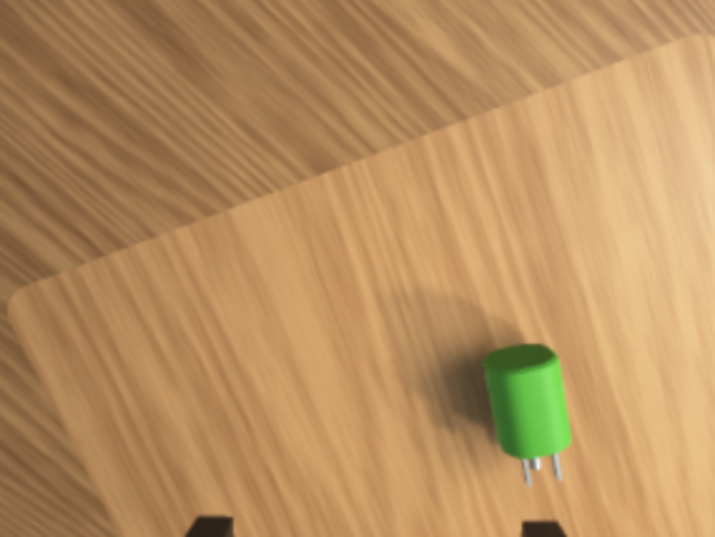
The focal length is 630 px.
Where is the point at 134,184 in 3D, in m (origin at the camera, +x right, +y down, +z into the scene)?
(-0.090, -0.033, 0.256)

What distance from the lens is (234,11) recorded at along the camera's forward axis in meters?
0.245

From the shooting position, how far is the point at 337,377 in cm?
27.0

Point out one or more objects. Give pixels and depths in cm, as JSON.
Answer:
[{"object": "charger", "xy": [528, 405], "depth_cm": 24.0}]

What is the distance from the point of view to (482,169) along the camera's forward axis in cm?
25.5

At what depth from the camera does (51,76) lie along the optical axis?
9.78 inches

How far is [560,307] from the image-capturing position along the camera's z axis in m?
0.265

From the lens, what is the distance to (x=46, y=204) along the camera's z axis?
25.7 cm

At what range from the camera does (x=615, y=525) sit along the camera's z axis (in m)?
0.283

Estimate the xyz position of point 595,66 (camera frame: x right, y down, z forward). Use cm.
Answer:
(9.4, -7.9, 24.8)

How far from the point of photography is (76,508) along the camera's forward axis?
0.280 meters
